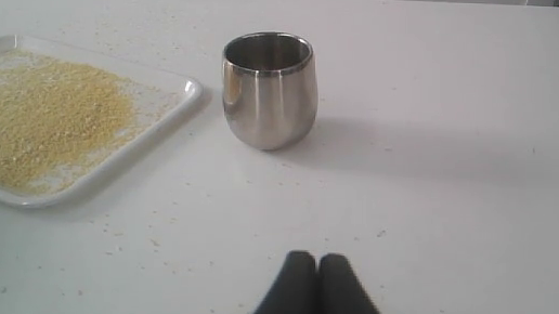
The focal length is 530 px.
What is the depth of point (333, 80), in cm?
57.0
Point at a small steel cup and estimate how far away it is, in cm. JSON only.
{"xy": [259, 91], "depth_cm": 41.8}
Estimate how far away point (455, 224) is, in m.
0.386
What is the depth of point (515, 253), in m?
0.362
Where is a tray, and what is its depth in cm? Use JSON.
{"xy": [168, 95], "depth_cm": 53.1}
